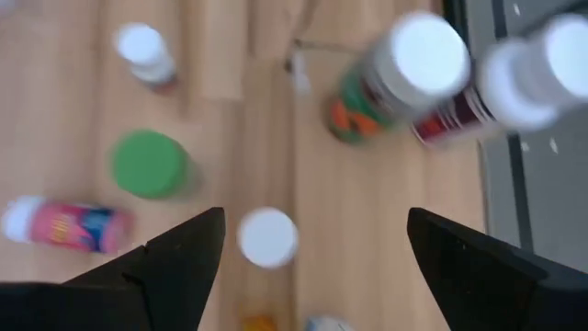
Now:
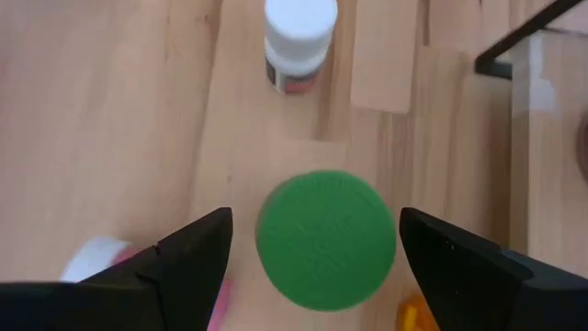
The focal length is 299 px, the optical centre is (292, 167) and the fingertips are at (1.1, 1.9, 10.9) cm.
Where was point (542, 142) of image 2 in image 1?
[303, 112]
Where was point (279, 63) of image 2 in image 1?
[141, 75]
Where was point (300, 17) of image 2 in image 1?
[143, 51]
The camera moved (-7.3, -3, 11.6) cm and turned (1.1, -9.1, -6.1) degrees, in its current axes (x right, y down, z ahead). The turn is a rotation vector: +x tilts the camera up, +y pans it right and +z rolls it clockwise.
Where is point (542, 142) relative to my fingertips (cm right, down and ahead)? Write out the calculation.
Same point in image 1: (303, 112)
Lens distortion: small
Corrected for the turn = (303, 112) rotated by (-1.1, 9.1, 6.1) degrees = (357, 121)
Shift in x = 357 - 542 = -185 px
Pixels from centre = 357 - 292 = 65 px
Depth = (focal length * move right - pixels from centre * move ahead) / shift = (299 * (-7.3) - 65 * 11.6) / (-185) = (-2182.7 - 754) / (-185) = -2936.7 / (-185) = 15.9 cm
Right of the camera: about 13.5 cm
Down from the camera: about -1.4 cm
Offset = (right, down, depth) - fingertips = (13.5, -1.4, 15.9) - (1.1, 1.9, 10.9) = (12.4, -3.3, 5.0) cm
Between the fingers? no
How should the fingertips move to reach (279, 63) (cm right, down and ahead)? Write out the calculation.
Same point in image 1: (141, 75)
Lens distortion: small
Corrected for the turn = (141, 75) rotated by (-1.1, 9.1, 6.1) degrees = (207, 75)
Shift in x = 207 - 279 = -72 px
Pixels from centre = 207 - 292 = -85 px
Depth = (focal length * move right - pixels from centre * move ahead) / shift = (299 * (-7.3) - (-85) * 11.6) / (-72) = (-2182.7 - (-986)) / (-72) = -1196.7 / (-72) = 16.6 cm
Right of the camera = (x - centre x) * depth / focal length = (279 - 292) * 16.6 / 299 = -0.7 cm
Down from the camera = (y - centre y) * depth / focal length = (63 - 167) * 16.6 / 299 = -5.8 cm
Offset = (right, down, depth) - fingertips = (-0.7, -5.8, 16.6) - (1.1, 1.9, 10.9) = (-1.8, -7.7, 5.7) cm
Between the fingers? no
